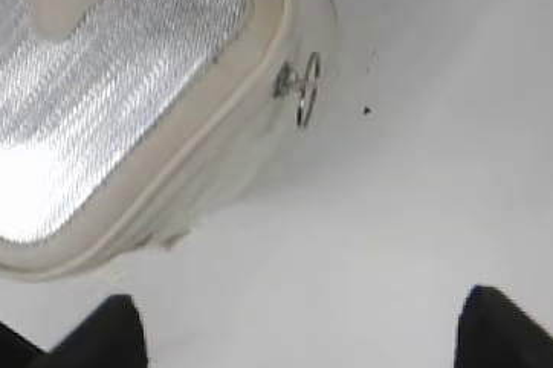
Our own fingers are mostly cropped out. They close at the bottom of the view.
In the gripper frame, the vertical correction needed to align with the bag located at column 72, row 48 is 0.021m up.
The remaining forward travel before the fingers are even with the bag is 0.124m.
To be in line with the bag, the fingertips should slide 0.066m to the left.
